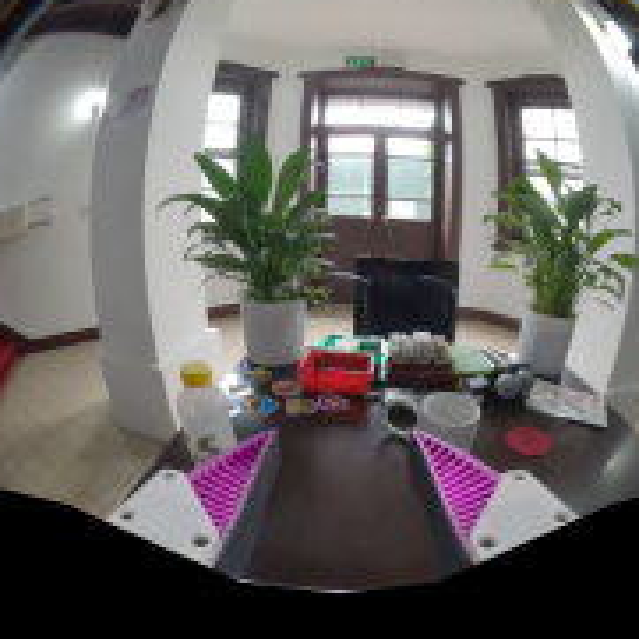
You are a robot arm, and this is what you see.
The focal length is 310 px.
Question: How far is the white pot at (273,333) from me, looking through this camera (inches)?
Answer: 27.7 in

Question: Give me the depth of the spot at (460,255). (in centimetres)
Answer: 319.5 cm

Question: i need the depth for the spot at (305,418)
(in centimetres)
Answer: 53.1 cm

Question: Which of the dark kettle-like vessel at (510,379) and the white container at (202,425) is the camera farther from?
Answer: the dark kettle-like vessel

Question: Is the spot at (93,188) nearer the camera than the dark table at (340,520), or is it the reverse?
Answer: the dark table at (340,520)

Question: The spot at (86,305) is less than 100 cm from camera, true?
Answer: no

